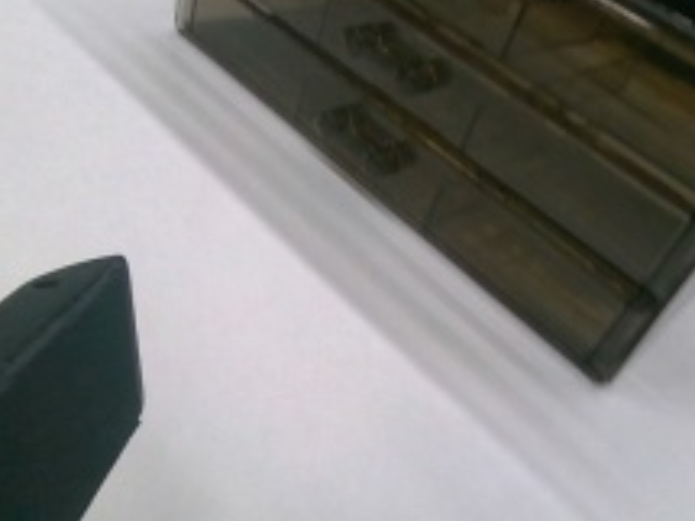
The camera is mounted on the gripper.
Operator: What is the direct line distance between the surface at 541,263 and the surface at 276,40? (in cm)
Robot: ~13.5 cm
Operator: The surface at 92,241 — depth? (in cm)
Robot: The camera is 20.9 cm from the surface at 92,241.
Operator: Estimate the distance from the camera to the surface at 153,237. (in cm)
Robot: The camera is 21.7 cm from the surface at 153,237.
